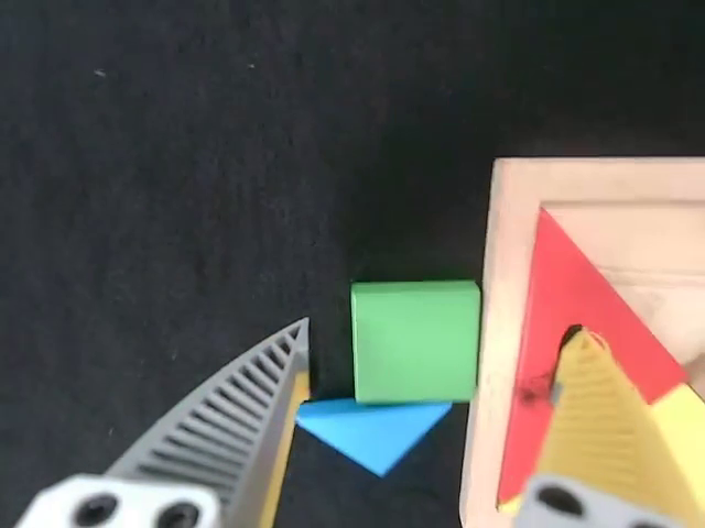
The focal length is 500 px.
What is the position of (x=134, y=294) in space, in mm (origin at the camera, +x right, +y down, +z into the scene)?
(-57, 10, 140)

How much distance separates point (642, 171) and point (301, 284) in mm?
91

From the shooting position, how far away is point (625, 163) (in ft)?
0.405

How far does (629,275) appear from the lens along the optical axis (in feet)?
0.444

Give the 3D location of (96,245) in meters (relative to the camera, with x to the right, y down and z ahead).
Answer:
(-0.066, -0.003, 0.136)

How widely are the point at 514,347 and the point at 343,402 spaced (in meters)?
0.052

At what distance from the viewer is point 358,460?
150 millimetres

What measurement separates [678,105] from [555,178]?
0.034 metres

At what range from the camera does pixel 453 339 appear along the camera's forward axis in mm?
137

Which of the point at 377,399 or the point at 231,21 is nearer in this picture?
the point at 231,21

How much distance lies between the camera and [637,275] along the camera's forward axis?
13.5 centimetres

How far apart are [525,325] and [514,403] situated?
0.083 ft

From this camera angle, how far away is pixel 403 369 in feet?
0.461

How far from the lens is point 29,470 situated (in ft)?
0.527

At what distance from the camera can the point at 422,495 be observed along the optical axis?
6.45 inches

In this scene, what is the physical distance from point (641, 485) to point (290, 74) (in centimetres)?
10.8

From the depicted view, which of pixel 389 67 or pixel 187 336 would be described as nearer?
pixel 389 67

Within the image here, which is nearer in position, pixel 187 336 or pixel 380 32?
pixel 380 32

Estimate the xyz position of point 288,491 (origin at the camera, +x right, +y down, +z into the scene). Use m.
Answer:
(-0.017, 0.075, 0.162)

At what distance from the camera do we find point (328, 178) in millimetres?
129

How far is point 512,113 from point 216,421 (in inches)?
3.82
